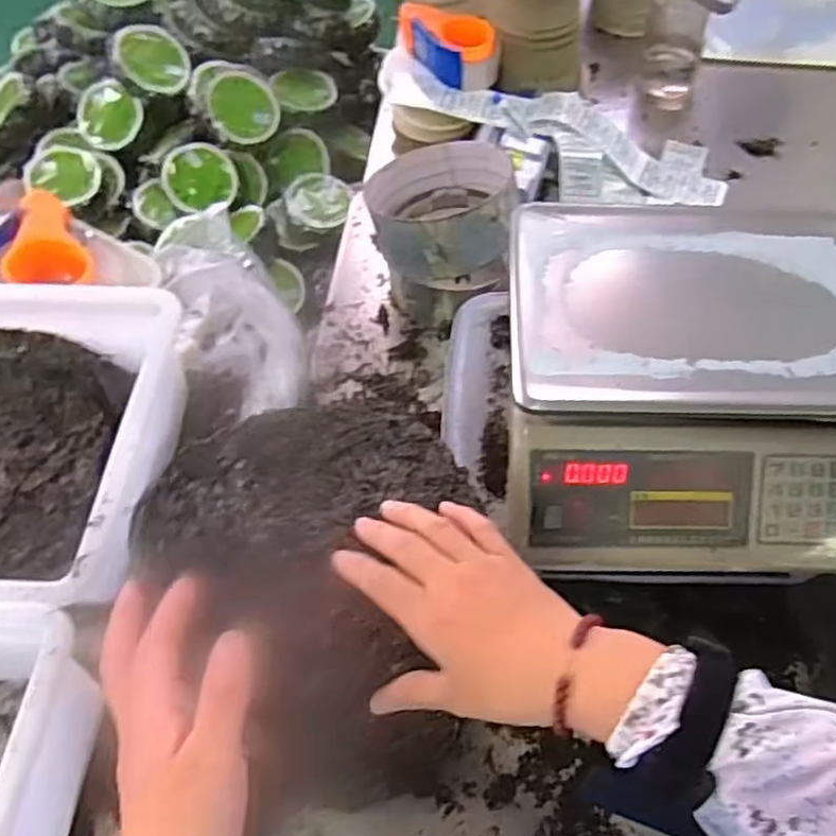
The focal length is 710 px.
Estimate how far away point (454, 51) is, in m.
1.043
